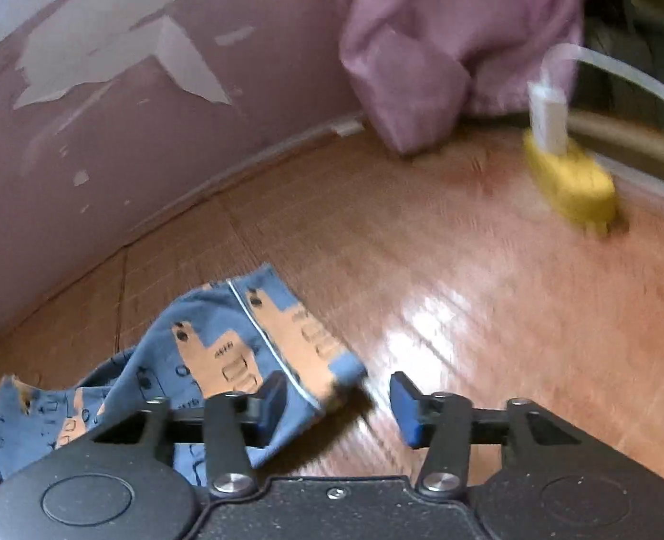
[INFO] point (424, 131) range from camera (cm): 40
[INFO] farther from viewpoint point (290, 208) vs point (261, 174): point (261, 174)
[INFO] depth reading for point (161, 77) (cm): 46
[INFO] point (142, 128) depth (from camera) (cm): 48
